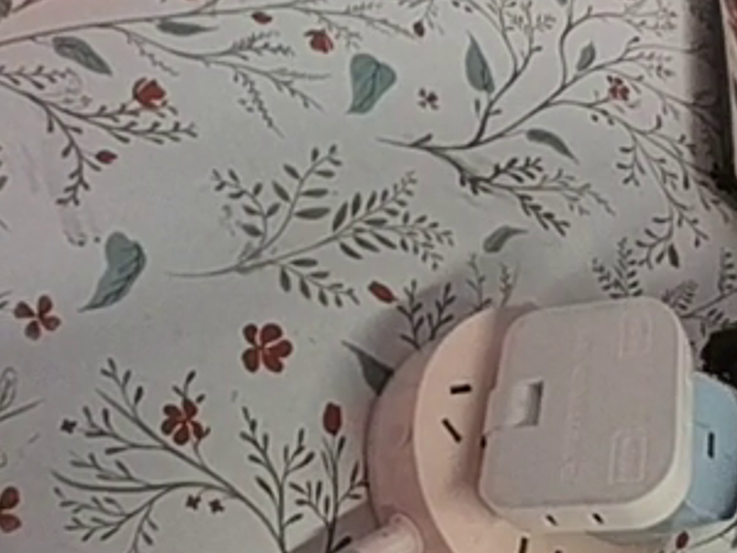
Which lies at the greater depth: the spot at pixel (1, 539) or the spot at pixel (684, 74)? The spot at pixel (684, 74)
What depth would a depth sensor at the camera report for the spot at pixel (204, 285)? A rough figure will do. 0.25 m
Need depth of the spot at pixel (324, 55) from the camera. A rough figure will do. 0.31 m
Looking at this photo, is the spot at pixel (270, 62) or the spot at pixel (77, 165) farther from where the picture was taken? The spot at pixel (270, 62)
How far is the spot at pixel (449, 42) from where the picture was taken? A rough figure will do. 0.35 m
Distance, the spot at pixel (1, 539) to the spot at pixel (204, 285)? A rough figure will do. 0.10 m
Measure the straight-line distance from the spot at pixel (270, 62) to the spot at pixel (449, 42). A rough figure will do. 0.09 m
